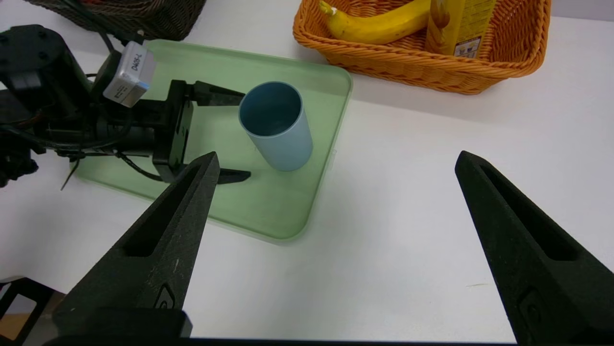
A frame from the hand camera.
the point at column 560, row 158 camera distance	0.375 m
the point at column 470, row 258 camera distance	0.346 m
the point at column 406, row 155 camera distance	0.405 m
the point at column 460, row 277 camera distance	0.340 m
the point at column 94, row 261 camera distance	0.408 m
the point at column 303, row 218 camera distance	0.388 m
